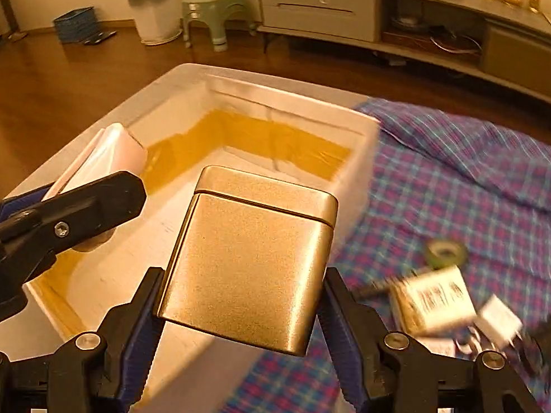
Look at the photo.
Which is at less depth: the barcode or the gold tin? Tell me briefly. The gold tin is closer.
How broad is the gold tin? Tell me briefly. My estimate is 0.045 m.
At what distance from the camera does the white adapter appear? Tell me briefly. 0.231 m or so.
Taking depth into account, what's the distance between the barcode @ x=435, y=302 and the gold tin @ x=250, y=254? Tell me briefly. Somewhere around 0.246 m.
